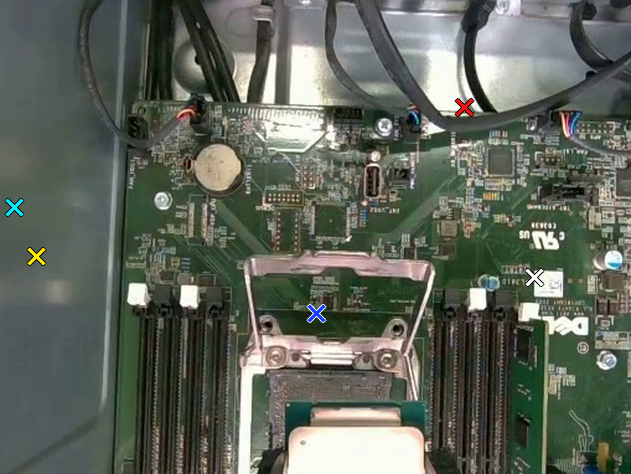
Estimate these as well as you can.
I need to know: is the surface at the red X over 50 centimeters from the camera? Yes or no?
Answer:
no
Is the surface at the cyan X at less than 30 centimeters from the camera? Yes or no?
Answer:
yes
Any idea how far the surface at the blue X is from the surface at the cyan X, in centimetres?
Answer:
11.8
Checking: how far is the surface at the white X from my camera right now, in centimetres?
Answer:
21.1
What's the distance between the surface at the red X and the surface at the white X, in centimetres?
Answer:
8.4
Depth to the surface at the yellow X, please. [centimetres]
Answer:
15.0
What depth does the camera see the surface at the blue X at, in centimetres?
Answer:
20.9
